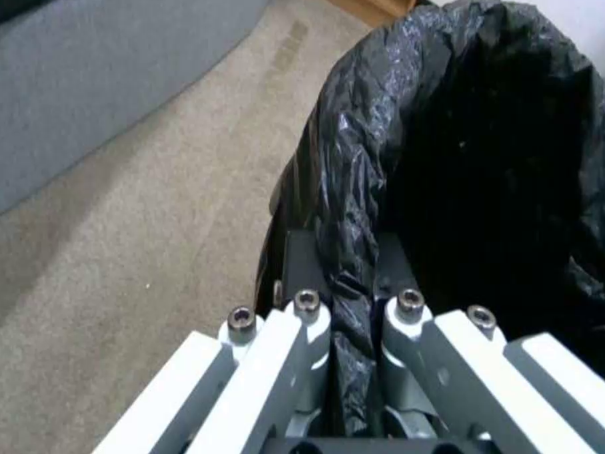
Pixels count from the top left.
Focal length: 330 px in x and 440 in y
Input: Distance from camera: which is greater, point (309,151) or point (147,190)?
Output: Looks like point (147,190).
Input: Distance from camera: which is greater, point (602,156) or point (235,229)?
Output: Looks like point (235,229).
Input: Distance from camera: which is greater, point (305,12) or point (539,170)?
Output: Looks like point (305,12).
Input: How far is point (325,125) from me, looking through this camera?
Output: Around 121 mm.
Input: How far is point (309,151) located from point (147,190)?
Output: Just about 429 mm.
